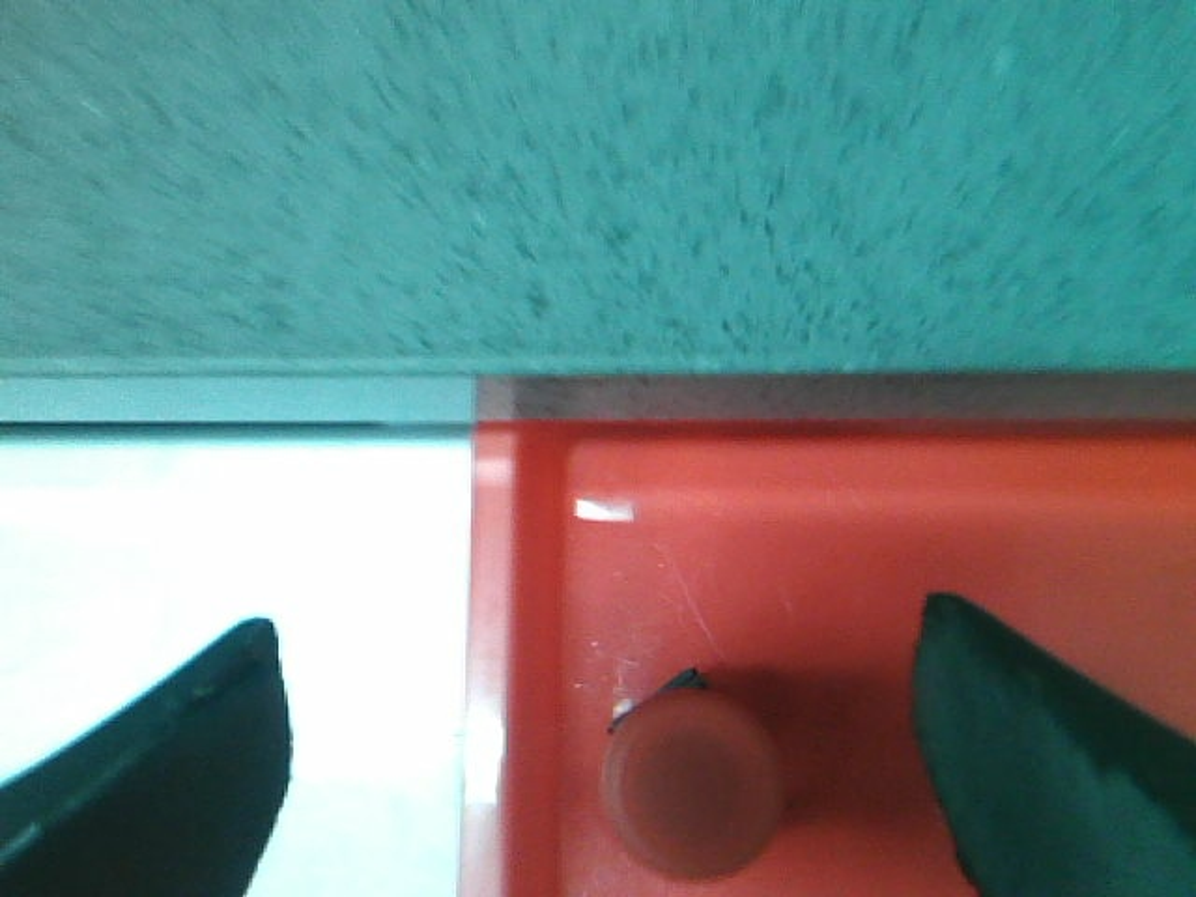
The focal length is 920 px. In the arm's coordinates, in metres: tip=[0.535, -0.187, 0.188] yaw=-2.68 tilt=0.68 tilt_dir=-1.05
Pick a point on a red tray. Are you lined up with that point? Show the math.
Red tray: at (770, 559)
Going straight down, the gripper lands at: (636, 701)
Gap right in the picture ≈ 0.040 m
Gap up in the picture ≈ 0.042 m
Picture right, in the arm's axes = (cos(yaw), sin(yaw)) = (cos(-2.68), sin(-2.68)) = (-0.895, -0.445)
Picture up, in the arm's axes = (-sin(yaw), cos(yaw)) = (0.445, -0.895)
Move = gap right × picture right + gap up × picture up = 0.040 × (-0.895, -0.445) + 0.042 × (0.445, -0.895) = (-0.017, -0.055) m
Goal = tip + move = (0.535, -0.187) + (-0.017, -0.055) = (0.518, -0.242) m
Distance to move = √((-0.017)² + (-0.055)²) = 0.058 m
Lined up (within 0.02 m)? 0.058 ≥ 0.02, so no
